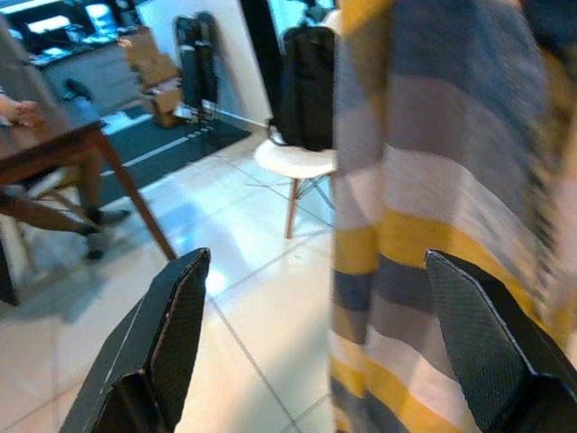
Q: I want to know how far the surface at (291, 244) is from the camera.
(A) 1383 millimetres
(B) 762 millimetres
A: (A) 1383 millimetres
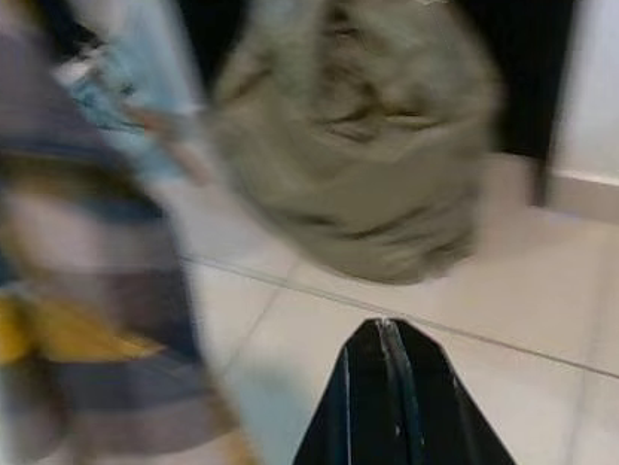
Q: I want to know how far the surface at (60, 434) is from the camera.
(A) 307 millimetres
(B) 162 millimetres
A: (A) 307 millimetres
